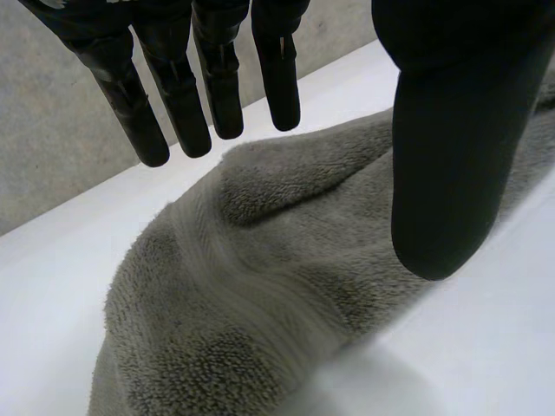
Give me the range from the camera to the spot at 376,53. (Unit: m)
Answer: 0.676 meters.
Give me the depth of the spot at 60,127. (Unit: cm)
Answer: 52.7 centimeters.
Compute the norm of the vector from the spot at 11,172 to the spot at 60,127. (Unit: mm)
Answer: 97 millimeters.
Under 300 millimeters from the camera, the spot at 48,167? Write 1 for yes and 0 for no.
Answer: 0
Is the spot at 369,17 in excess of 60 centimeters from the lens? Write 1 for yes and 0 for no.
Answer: 1
